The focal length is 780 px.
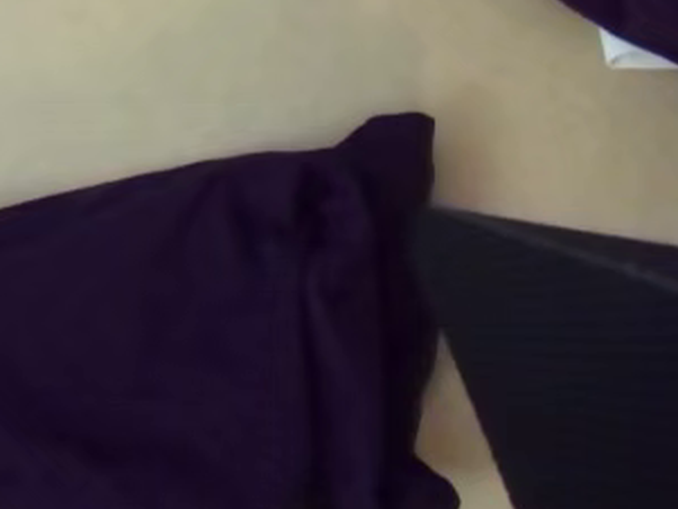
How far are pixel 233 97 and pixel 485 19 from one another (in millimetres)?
111

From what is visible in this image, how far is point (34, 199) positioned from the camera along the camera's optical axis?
314 mm

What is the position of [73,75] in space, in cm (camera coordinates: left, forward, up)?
(11.6, 31.8, 7.7)

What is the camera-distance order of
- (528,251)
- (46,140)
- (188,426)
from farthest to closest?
1. (46,140)
2. (188,426)
3. (528,251)

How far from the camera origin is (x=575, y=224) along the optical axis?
29.7 cm

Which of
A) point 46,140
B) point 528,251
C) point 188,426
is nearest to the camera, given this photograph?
point 528,251

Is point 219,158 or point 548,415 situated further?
point 219,158

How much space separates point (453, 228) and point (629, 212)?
220mm

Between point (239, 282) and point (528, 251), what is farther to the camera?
point (239, 282)

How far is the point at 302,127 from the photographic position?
30.9 centimetres

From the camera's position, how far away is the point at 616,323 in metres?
0.073

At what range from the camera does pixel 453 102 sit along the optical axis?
0.306 m

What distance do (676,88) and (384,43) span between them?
0.417 feet

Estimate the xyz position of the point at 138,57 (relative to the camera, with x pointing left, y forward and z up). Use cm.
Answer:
(8.6, 31.7, 8.4)

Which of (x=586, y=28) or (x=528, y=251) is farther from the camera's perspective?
(x=586, y=28)

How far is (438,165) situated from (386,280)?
0.172ft

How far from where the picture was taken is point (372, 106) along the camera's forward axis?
30.8cm

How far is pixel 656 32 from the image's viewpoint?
0.269 metres

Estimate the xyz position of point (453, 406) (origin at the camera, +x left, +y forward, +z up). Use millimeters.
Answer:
(-45, 292, -59)

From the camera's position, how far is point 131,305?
29.0cm

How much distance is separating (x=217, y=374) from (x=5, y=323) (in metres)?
0.088

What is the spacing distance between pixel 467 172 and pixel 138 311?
0.137 meters

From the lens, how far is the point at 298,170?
28.9 centimetres
